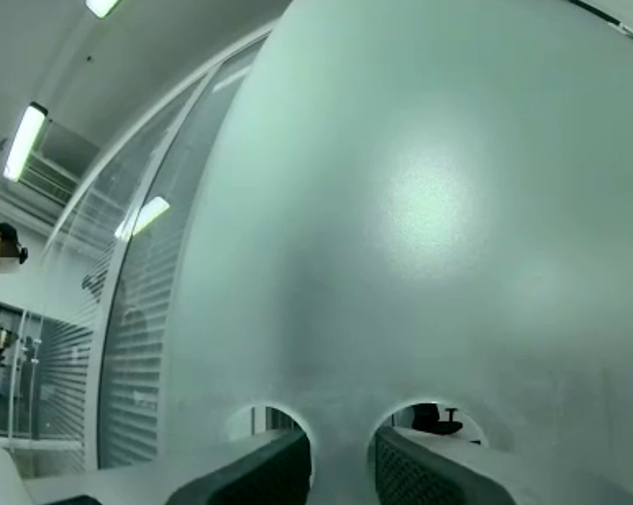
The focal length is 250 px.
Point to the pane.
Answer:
(468, 209)

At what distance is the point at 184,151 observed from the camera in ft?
1.953

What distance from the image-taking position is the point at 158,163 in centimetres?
64.0

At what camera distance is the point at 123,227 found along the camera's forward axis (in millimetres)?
571

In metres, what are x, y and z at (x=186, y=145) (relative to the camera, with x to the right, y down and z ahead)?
(-0.341, -0.291, 0.615)

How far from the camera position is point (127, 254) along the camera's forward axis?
497 millimetres

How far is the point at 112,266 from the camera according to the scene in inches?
19.90

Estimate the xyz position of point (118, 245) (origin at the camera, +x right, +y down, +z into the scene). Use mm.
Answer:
(-487, -36, 538)

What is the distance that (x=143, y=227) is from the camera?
509 millimetres

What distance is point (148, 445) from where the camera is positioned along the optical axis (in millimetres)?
254

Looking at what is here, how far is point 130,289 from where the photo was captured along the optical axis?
1.408 feet
